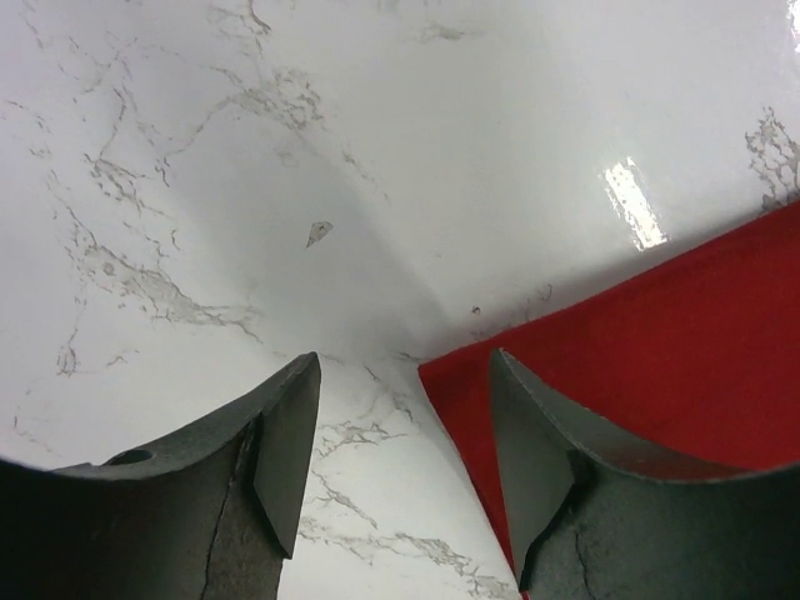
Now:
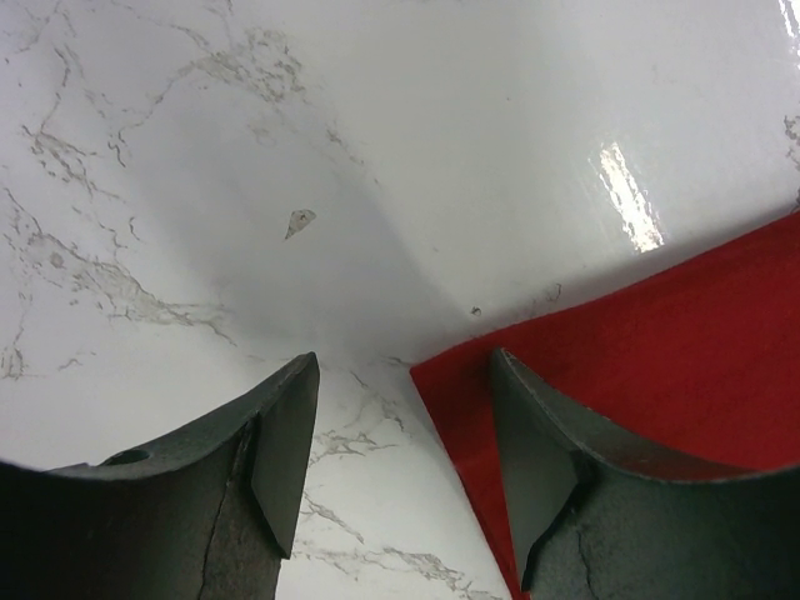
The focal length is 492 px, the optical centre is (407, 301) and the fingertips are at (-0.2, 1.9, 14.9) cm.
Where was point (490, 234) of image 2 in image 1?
[487, 240]
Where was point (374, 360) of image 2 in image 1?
[385, 355]
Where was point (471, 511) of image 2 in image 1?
[477, 499]
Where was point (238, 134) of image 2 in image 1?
[265, 157]
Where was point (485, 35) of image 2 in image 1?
[478, 68]
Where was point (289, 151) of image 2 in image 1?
[310, 171]
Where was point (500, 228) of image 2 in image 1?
[495, 234]
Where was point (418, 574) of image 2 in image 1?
[428, 559]
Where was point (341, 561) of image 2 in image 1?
[357, 546]
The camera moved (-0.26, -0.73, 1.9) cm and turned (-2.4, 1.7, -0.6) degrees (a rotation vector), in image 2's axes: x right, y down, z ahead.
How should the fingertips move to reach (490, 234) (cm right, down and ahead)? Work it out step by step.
In image 1: (487, 240)
Lens distortion: small
Corrected for the turn = (487, 240) rotated by (2.4, -1.7, 0.6) degrees = (473, 220)
Disparity in x = 473 - 490 = -17 px
Pixels from centre = 473 - 407 = 66 px
Depth = (focal length * move right - pixels from centre * move ahead) / disparity = (492 * (-0.26) - 66 * 1.9) / (-17) = (-127.92 - 125.4) / (-17) = -253.32 / (-17) = 14.9 cm
Right of the camera = (x - centre x) * depth / focal length = (490 - 407) * 14.9 / 492 = 2.5 cm
Down from the camera = (y - centre y) * depth / focal length = (234 - 301) * 14.9 / 492 = -2.0 cm
From the fingertips = (right, down, depth) - fingertips = (2.5, -2.0, 14.9) - (-0.2, 1.9, 14.9) = (2.7, -3.9, 0.0) cm
Would closing now pinch that exact spot? no
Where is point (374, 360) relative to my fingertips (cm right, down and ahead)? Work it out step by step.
In image 1: (385, 355)
Lens distortion: small
Corrected for the turn = (385, 355) rotated by (2.4, -1.7, 0.6) degrees = (370, 334)
Disparity in y = 334 - 360 = -26 px
Pixels from centre = 334 - 301 = 33 px
Depth = (focal length * move down - pixels from centre * move ahead) / disparity = (492 * (-0.73) - 33 * 1.9) / (-26) = (-359.16 - 62.7) / (-26) = -421.86 / (-26) = 16.2 cm
Right of the camera = (x - centre x) * depth / focal length = (374 - 407) * 16.2 / 492 = -1.1 cm
Down from the camera = (y - centre y) * depth / focal length = (360 - 301) * 16.2 / 492 = 1.9 cm
From the fingertips = (right, down, depth) - fingertips = (-1.1, 1.9, 16.2) - (-0.2, 1.9, 14.9) = (-0.9, 0.0, 1.3) cm
Would closing now pinch that exact spot? maybe
